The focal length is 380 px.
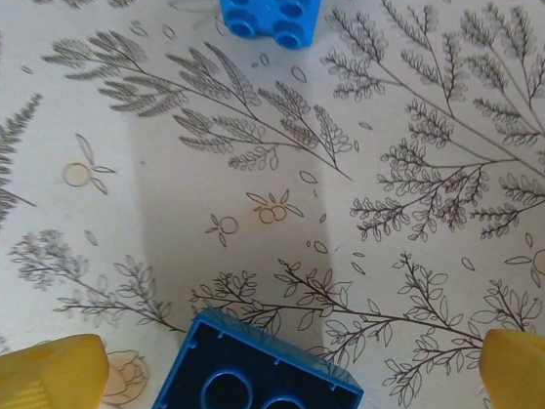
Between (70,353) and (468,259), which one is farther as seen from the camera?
(468,259)

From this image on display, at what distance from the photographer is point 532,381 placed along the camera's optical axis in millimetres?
74

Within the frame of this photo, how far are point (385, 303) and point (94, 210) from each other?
0.323ft

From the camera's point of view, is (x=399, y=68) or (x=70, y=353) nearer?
(x=70, y=353)

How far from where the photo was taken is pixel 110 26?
5.30 inches

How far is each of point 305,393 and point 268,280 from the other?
3.5 centimetres

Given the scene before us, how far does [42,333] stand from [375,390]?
0.343 feet

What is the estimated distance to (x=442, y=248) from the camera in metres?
0.125

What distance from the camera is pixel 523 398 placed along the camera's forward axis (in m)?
0.076

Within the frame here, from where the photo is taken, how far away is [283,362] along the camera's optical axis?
0.347 ft

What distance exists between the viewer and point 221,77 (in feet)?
0.435

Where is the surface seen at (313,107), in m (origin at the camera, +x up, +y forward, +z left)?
(0.033, 0.132, -0.014)

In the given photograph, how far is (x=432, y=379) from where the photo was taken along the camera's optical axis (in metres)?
0.118

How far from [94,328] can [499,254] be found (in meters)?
0.134

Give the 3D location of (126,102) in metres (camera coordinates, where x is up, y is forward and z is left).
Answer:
(0.035, 0.131, 0.049)

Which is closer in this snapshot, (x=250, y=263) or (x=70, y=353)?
(x=70, y=353)

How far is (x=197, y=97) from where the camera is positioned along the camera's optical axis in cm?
13.1

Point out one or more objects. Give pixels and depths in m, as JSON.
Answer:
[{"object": "upturned blue lego", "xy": [253, 388], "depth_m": 0.103}]
